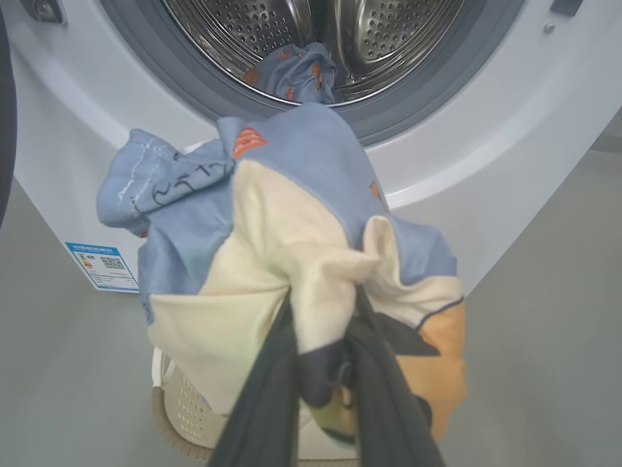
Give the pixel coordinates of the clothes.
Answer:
[284, 220]

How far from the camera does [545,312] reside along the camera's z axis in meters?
0.549

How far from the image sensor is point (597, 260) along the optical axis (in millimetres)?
648

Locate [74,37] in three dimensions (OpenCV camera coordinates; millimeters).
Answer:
(-176, -146, 236)

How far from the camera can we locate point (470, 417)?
0.427 m

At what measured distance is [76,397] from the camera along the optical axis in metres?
0.424

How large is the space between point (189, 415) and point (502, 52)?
0.454m

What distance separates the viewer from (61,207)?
1.193 ft

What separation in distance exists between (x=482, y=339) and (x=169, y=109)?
0.543 metres

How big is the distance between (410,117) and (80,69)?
0.909ft

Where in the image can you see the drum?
(387, 39)

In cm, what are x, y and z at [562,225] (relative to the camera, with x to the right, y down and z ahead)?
(60.6, -1.9, 71.7)

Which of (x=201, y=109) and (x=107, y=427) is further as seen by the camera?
(x=107, y=427)

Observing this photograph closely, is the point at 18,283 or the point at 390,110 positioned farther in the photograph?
the point at 18,283

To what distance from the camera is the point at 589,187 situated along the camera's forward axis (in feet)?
2.748

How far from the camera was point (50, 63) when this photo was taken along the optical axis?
9.75 inches

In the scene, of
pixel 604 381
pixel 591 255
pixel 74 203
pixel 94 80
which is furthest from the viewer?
pixel 591 255

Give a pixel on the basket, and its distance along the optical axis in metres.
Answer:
[179, 405], 0.340 metres

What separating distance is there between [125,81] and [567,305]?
750mm

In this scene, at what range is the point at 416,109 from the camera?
27.8cm
